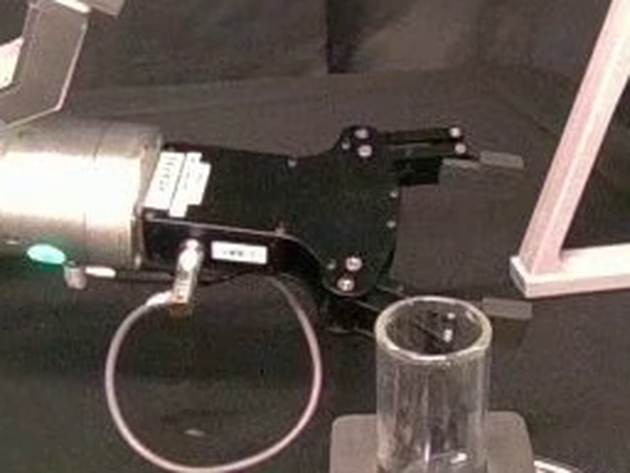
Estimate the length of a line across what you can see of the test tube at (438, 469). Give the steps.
Real size ~ 1.5 cm
Edges: (380, 469), (486, 469)
Size in the image = 486 - 380 = 106 px
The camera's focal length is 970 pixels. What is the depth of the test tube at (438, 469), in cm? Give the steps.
Depth = focal length * real size / size in the image = 970 * 1.5 / 106 = 13.7 cm
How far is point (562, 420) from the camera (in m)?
0.450
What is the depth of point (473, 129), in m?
0.741
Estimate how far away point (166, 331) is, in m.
0.486
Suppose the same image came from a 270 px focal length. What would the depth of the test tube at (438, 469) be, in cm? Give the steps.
Depth = focal length * real size / size in the image = 270 * 1.5 / 106 = 3.8 cm
